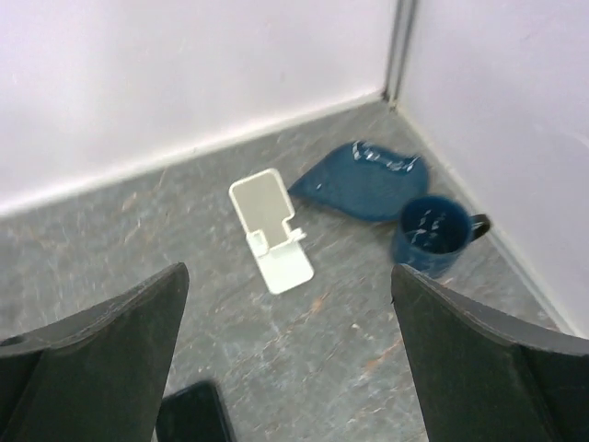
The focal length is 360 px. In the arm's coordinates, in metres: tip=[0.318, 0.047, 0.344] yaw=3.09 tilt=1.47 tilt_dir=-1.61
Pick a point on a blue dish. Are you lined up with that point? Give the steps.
Blue dish: at (364, 181)
Where the gripper would land if it went straight down: (321, 398)
Gap right in the image ≈ 0.086 m
Gap up in the image ≈ 0.302 m
Image right, in the arm's axes = (cos(yaw), sin(yaw)) = (cos(3.09), sin(3.09)) = (-0.999, 0.052)
Image up, in the arm's axes = (-sin(yaw), cos(yaw)) = (-0.052, -0.999)
Move = gap right × image right + gap up × image up = 0.086 × (-0.999, 0.052) + 0.302 × (-0.052, -0.999) = (-0.102, -0.297) m
New position = tip + move = (0.318, 0.047) + (-0.102, -0.297) = (0.216, -0.250) m
Distance to move = √((-0.102)² + (-0.297)²) = 0.314 m
Lined up (within 0.02 m)? 0.314 ≥ 0.02, so no
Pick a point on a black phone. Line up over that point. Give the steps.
Black phone: at (193, 414)
Where the gripper would land if it went straight down: (321, 398)
Gap right in the image ≈ -0.147 m
Gap up in the image ≈ -0.016 m
Image right, in the arm's axes = (cos(yaw), sin(yaw)) = (cos(3.09), sin(3.09)) = (-0.999, 0.052)
Image up, in the arm's axes = (-sin(yaw), cos(yaw)) = (-0.052, -0.999)
Move = gap right × image right + gap up × image up = -0.147 × (-0.999, 0.052) + (-0.016) × (-0.052, -0.999) = (0.148, 0.008) m
New position = tip + move = (0.318, 0.047) + (0.148, 0.008) = (0.466, 0.055) m
Distance to move = √(0.148² + 0.008²) = 0.148 m
Lined up already (within 0.02 m)? 0.148 ≥ 0.02, so no
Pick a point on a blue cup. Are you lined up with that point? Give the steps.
Blue cup: at (436, 229)
Where the gripper would land if it went straight down: (321, 398)
Gap right in the image ≈ 0.170 m
Gap up in the image ≈ 0.200 m
Image right, in the arm's axes = (cos(yaw), sin(yaw)) = (cos(3.09), sin(3.09)) = (-0.999, 0.052)
Image up, in the arm's axes = (-sin(yaw), cos(yaw)) = (-0.052, -0.999)
Move = gap right × image right + gap up × image up = 0.170 × (-0.999, 0.052) + 0.200 × (-0.052, -0.999) = (-0.180, -0.191) m
New position = tip + move = (0.318, 0.047) + (-0.180, -0.191) = (0.138, -0.144) m
Distance to move = √((-0.180)² + (-0.191)²) = 0.262 m
Lined up (within 0.02 m)? 0.262 ≥ 0.02, so no
